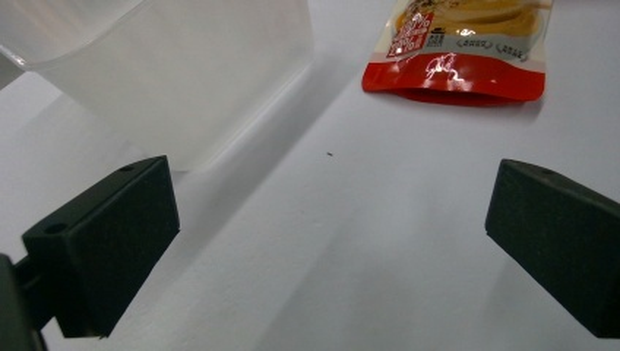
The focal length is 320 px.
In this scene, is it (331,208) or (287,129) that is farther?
(287,129)

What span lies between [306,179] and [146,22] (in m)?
0.100

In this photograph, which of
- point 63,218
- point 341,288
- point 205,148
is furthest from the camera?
point 205,148

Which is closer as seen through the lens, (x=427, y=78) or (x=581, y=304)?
(x=581, y=304)

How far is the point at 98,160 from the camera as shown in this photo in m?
0.228

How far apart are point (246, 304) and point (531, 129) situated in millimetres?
160

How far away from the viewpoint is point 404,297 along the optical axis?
12.9cm

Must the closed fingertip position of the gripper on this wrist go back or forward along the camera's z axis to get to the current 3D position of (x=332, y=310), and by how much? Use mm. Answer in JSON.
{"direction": "forward", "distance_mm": 22}

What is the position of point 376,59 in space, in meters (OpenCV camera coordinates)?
(0.041, -0.073, 0.197)

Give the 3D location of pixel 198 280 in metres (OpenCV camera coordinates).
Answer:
(-0.056, 0.052, 0.157)

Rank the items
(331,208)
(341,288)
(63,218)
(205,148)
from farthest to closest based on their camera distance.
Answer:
(205,148)
(331,208)
(341,288)
(63,218)

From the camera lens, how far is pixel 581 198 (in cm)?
6.3

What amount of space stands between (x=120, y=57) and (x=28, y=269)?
0.315 ft

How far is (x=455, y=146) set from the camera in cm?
15.9

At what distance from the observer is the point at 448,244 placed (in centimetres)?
13.5

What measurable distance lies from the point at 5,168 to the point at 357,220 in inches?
11.26

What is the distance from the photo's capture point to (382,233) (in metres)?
0.146

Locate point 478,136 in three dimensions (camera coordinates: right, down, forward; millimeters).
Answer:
(85, -20, 159)

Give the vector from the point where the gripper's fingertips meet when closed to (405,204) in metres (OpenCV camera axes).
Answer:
(0.035, 0.011, 0.039)

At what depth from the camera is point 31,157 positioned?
25.1 cm

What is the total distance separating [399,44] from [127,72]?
14.8 cm

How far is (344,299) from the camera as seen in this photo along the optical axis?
13.5 centimetres

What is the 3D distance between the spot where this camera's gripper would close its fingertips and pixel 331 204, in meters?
0.050

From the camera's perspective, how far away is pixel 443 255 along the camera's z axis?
0.439ft

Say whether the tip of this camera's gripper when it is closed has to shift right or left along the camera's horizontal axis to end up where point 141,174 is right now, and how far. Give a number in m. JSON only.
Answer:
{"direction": "left", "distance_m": 0.051}

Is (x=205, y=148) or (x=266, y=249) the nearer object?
(x=266, y=249)

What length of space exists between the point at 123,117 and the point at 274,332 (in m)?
0.117
